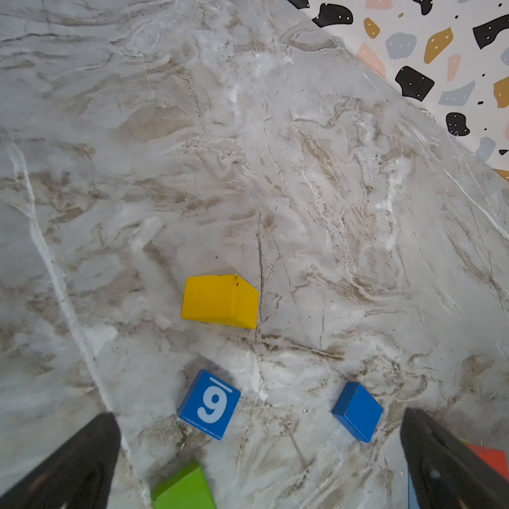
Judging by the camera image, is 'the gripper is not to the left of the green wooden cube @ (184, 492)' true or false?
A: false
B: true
B: true
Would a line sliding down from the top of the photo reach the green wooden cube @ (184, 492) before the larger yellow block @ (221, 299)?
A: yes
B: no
B: no
